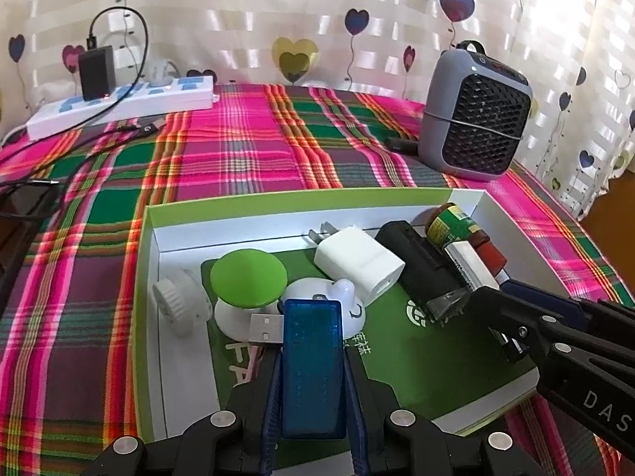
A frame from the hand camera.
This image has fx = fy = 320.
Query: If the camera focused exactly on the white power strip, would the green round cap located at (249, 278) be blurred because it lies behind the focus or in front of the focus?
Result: in front of the focus
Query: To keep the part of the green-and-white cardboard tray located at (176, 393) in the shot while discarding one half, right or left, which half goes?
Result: right
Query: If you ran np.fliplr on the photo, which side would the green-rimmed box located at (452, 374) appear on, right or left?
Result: left
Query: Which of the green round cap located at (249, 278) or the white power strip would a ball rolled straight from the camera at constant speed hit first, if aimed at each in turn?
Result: the green round cap
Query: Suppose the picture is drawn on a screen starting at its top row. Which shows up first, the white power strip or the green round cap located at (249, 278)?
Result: the white power strip
